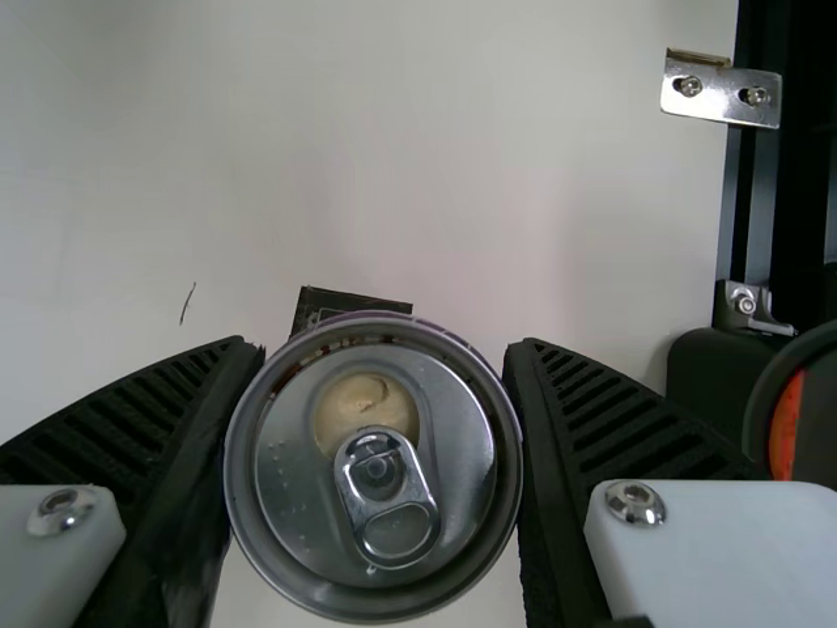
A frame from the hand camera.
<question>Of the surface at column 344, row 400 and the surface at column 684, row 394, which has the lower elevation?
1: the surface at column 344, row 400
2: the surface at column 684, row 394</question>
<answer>2</answer>
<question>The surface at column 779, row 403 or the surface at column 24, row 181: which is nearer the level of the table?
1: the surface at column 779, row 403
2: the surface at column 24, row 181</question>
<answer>2</answer>
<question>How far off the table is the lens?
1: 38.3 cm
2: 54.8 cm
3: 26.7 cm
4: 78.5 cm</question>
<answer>3</answer>
